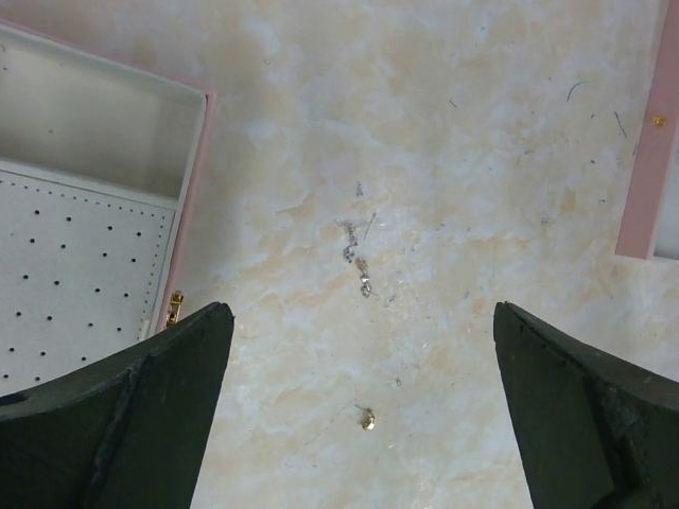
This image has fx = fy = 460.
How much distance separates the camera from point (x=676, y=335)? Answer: 411 millimeters.
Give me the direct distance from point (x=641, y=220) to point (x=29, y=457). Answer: Looks like 415 millimeters.
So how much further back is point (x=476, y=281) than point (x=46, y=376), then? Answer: Looks like 137 millimeters.
